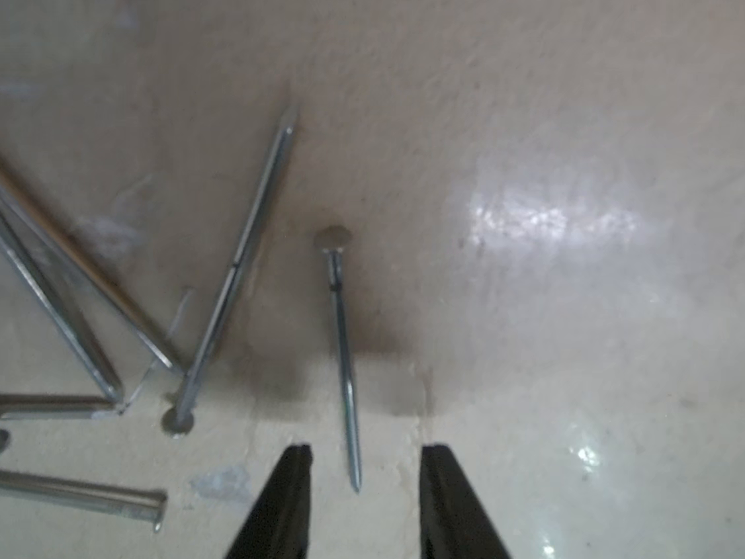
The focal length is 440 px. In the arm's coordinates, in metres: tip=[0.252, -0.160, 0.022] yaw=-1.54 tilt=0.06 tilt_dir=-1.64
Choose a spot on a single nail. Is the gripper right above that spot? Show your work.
Single nail: pixel (341, 354)
Going straight down, the gripper lands at: (371, 425)
Offset right in the image ~ -0.006 m
Offset up in the image ~ 0.021 m
Image right, in the arm's axes = (cos(yaw), sin(yaw)) = (cos(-1.54), sin(-1.54)) = (0.031, -1.000)
Image up, in the arm's axes = (-sin(yaw), cos(yaw)) = (1.000, 0.031)
Move = offset right * image right + offset up * image up = -0.006 * (0.031, -1.000) + 0.021 * (1.000, 0.031) = (0.021, 0.007) m
Target = tip + move = (0.252, -0.160) + (0.021, 0.007) = (0.273, -0.153) m
Length of the move = sqrt(0.021**2 + 0.007**2) = 0.022 m
Lined up (within 0.02 m)? 0.022 >= 0.02, so no
